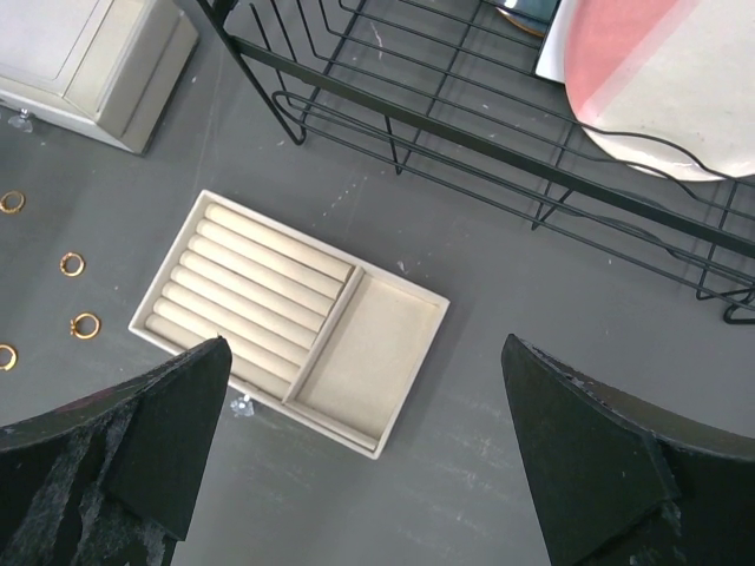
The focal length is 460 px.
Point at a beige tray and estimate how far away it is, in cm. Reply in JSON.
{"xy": [328, 335], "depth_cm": 38.0}
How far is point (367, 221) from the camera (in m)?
0.404
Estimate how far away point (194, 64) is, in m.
0.446
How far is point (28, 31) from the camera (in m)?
0.351
